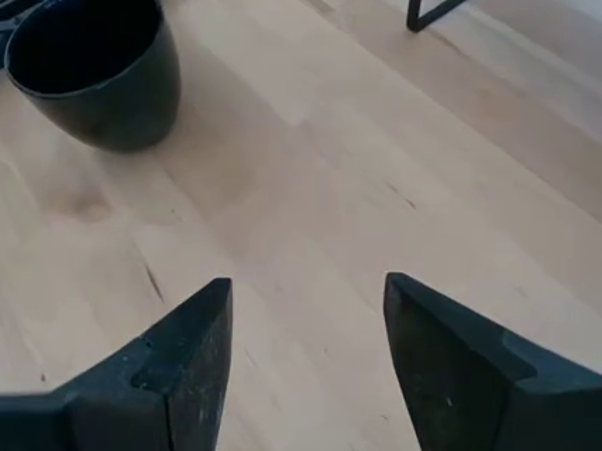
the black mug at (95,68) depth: 0.340 m
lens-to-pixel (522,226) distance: 0.291 m
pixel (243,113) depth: 0.354 m
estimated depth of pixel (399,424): 0.245 m
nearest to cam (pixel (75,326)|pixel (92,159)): pixel (75,326)
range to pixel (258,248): 0.299 m
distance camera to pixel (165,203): 0.322 m
